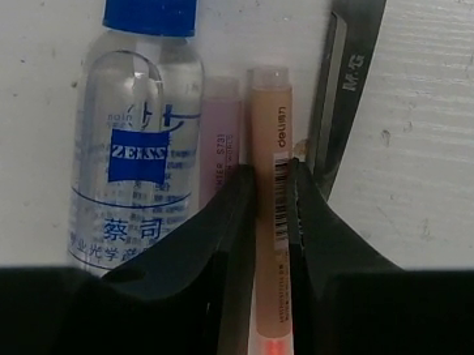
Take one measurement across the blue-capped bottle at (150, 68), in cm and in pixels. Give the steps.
Actual size ≈ 3.0 cm
Edge pixels: (85, 63), (203, 72)
Size in the image = √((203 − 85)² + (72 − 63)²) = 118 px
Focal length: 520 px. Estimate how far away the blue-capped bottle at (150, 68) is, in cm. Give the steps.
Depth = focal length × actual size ÷ size in the image = 520 × 3.0 ÷ 118 = 13.2 cm
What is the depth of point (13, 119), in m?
0.16
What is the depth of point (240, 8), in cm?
14.6
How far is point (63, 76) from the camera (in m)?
0.16
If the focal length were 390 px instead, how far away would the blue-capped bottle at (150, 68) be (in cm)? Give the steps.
Depth = focal length × actual size ÷ size in the image = 390 × 3.0 ÷ 118 = 9.9 cm
